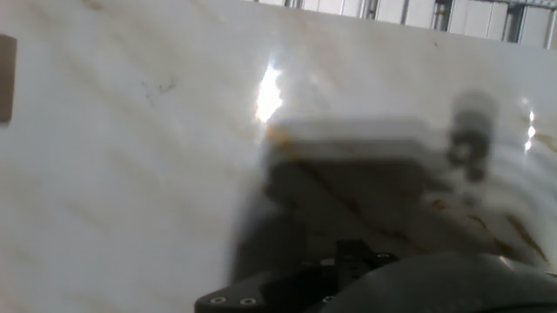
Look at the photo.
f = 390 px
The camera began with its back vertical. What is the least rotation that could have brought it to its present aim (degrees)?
86
